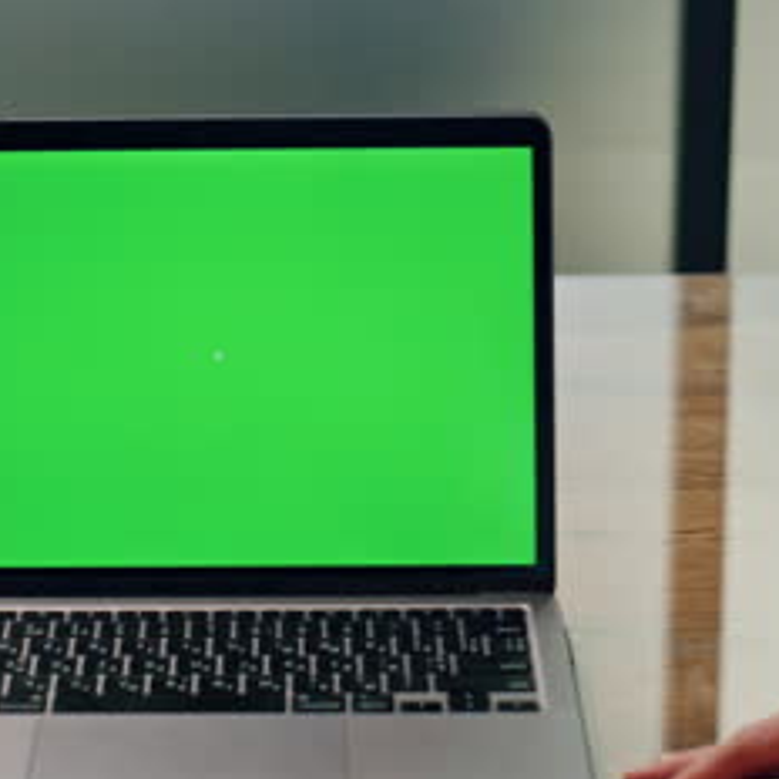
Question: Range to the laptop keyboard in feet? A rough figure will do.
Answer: 4 feet

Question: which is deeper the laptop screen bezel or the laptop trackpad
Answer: The laptop screen bezel

